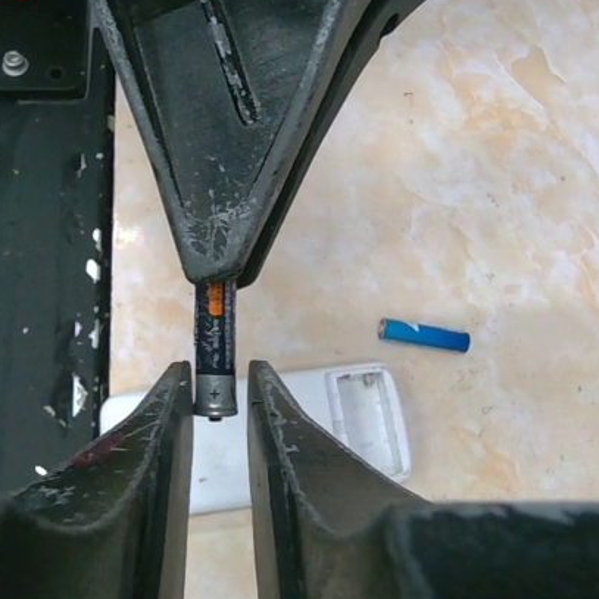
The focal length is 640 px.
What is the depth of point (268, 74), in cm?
13.4
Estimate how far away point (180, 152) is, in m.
0.138
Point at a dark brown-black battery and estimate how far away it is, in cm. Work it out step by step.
Position in the image: (215, 339)
Opposite edges: (215, 281), (215, 418)
Size in pixels = 418 - 281 = 137 px
Physical size: about 3.0 cm
Depth = focal length * physical size / size in pixels = 640 * 3.0 / 137 = 14.0 cm
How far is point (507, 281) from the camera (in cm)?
32.6
